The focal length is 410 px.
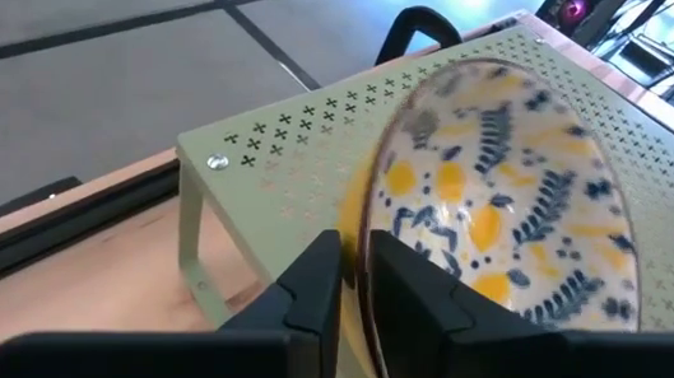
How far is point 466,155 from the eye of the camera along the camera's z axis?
16.8 centimetres

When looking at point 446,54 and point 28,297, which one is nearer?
point 28,297

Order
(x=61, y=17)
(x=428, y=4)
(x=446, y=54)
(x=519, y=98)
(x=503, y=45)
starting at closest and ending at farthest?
(x=519, y=98) → (x=446, y=54) → (x=503, y=45) → (x=61, y=17) → (x=428, y=4)

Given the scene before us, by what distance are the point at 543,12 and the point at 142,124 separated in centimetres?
204.6

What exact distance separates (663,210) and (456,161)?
172 millimetres

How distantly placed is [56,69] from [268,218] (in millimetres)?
1600

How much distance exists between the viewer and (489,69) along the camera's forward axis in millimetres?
153

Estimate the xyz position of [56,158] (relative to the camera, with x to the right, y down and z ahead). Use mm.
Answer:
(-838, -91, 1186)

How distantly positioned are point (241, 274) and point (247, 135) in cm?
13.4

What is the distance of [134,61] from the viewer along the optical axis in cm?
151.4

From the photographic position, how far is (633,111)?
1.033 feet

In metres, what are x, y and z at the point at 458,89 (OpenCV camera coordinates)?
(0.044, -0.037, 0.153)

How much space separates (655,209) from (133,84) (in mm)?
1560

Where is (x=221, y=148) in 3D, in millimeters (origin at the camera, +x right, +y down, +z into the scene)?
(-54, -19, 191)

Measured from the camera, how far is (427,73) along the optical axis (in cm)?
27.6

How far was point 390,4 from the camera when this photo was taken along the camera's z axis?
2.379 metres

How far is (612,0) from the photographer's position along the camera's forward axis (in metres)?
1.539

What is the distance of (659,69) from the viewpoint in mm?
2139

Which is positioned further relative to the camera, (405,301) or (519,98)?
(519,98)

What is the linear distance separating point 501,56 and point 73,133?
134.2cm

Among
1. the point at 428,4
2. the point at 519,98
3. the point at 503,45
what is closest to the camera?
the point at 519,98

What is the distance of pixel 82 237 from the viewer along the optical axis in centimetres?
27.8

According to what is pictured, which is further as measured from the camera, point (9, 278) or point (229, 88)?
point (229, 88)
